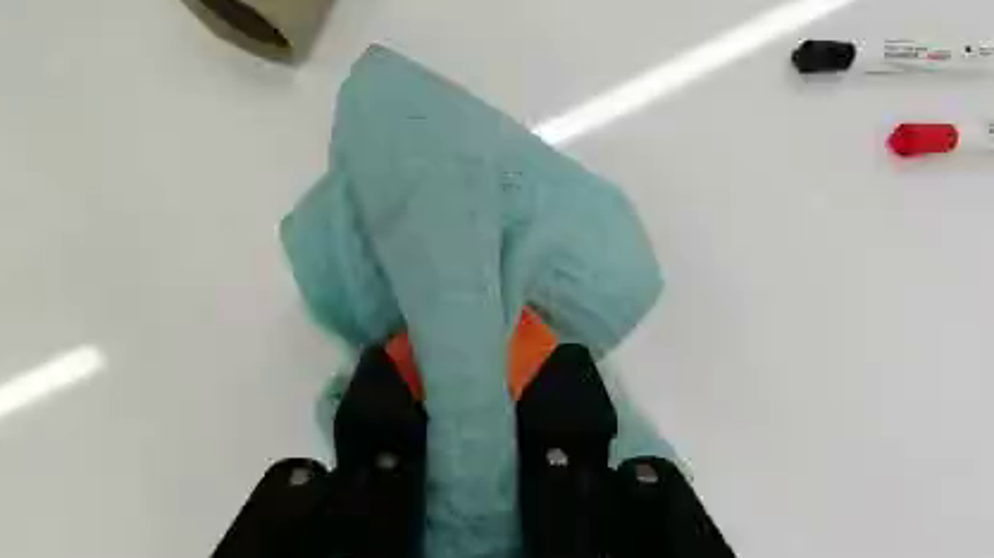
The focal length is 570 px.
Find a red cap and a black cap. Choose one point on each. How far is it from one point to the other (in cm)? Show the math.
Red cap: pixel (914, 139), depth ≈ 30.2 cm
Black cap: pixel (818, 56), depth ≈ 31.9 cm
Offset across the image ≈ 6.5 cm
Depth offset = 31.9 - 30.2 = 1.7 cm
Distance = √(offset across the image² + depth offset²) = √(6.5² + 1.7²) = 6.7 cm
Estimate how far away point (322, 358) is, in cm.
27.8
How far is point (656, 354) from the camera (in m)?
0.28
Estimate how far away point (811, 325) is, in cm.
28.1
